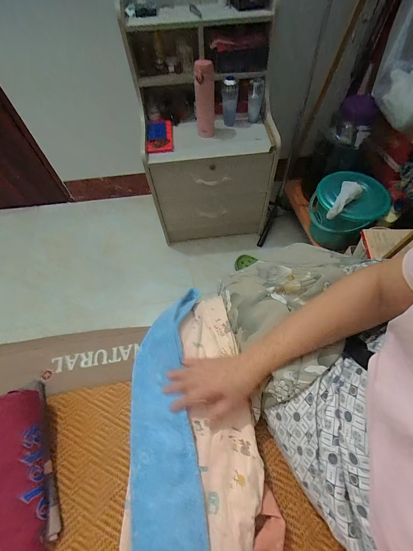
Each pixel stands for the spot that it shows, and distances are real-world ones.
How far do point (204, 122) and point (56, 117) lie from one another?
27.02 inches

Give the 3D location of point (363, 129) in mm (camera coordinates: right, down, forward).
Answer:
(641, -593, 1004)

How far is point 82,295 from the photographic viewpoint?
1.225 meters

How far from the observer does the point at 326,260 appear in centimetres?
56.4

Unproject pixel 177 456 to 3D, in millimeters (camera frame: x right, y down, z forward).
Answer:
(-42, 267, 378)

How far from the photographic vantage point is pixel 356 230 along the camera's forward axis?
0.950 meters

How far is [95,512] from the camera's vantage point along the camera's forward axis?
401 millimetres

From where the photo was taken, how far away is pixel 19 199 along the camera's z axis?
60.77 inches

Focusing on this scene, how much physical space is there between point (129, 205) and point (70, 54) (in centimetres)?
69.9

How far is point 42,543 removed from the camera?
378 mm

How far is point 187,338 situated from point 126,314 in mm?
859

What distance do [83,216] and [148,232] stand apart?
0.408 meters

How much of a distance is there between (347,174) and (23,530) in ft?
4.222

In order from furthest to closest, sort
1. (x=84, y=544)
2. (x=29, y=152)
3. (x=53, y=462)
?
(x=29, y=152)
(x=53, y=462)
(x=84, y=544)

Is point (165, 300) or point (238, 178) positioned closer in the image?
point (238, 178)

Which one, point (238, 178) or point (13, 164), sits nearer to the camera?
point (238, 178)

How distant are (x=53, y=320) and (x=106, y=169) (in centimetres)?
83.3

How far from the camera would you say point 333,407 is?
33.9 centimetres

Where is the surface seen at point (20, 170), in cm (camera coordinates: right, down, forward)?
(-98.5, -55.8, 135.6)

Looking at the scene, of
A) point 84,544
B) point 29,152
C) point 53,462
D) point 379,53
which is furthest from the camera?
point 29,152

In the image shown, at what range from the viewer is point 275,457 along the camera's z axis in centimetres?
43.6

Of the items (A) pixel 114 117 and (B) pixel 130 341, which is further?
(A) pixel 114 117

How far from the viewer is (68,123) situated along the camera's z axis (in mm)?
1180
